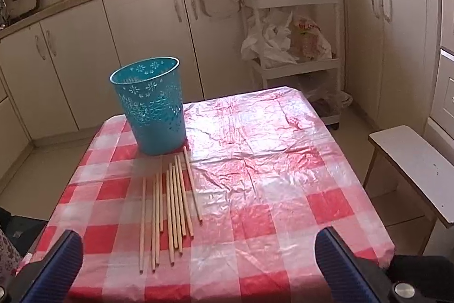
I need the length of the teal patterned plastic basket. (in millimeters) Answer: That's around 193 millimetres.
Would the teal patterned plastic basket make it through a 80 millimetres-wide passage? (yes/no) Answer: No.
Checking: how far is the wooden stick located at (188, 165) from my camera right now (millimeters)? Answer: The depth is 494 millimetres.
